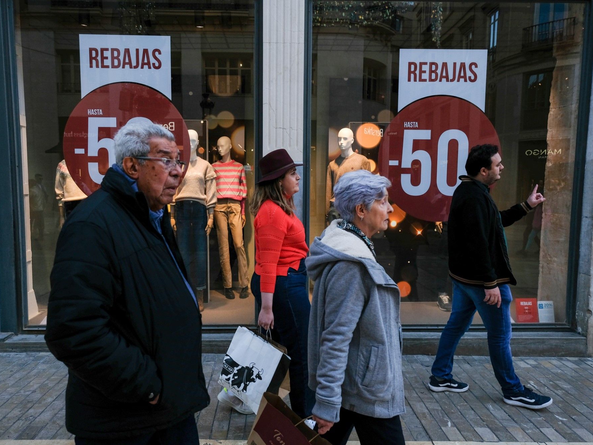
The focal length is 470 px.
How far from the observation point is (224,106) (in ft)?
17.4

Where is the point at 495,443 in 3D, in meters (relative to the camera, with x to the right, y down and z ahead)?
(1.36, 1.51, 3.24)

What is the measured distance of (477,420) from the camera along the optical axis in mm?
3554

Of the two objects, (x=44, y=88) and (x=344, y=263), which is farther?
(x=44, y=88)

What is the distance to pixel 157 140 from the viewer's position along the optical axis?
1.86 meters

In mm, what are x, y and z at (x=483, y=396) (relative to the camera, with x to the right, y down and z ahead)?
(1565, 1455, 3972)

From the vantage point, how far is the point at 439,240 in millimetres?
5542

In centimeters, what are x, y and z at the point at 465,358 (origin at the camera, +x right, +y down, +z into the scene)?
(175, 141, 490)

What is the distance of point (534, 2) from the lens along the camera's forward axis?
5.15 m

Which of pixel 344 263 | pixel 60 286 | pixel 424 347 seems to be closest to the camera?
pixel 60 286

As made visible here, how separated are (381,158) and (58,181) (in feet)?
12.0

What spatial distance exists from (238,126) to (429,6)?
97.3 inches

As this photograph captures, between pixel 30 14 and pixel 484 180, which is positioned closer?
pixel 484 180

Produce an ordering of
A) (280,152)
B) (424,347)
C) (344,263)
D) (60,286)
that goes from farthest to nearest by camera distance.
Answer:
(424,347) → (280,152) → (344,263) → (60,286)

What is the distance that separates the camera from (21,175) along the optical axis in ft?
16.2

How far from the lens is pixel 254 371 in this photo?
2.90 meters

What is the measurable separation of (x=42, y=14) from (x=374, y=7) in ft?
11.9

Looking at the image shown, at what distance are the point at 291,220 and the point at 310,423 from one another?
1306 mm

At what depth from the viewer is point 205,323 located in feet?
17.3

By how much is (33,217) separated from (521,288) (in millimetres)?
5639

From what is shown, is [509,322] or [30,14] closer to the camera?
[509,322]

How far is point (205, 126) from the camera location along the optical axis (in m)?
5.34

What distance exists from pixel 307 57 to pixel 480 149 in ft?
7.03
